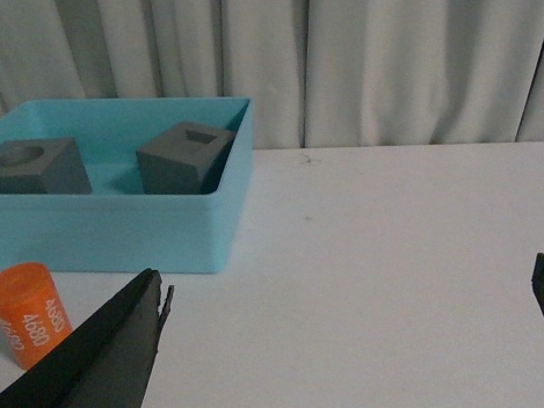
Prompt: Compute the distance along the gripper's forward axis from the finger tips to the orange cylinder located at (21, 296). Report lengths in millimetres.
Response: about 175 millimetres

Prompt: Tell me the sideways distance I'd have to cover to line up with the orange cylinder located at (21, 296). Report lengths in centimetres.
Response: left by 21.3 centimetres

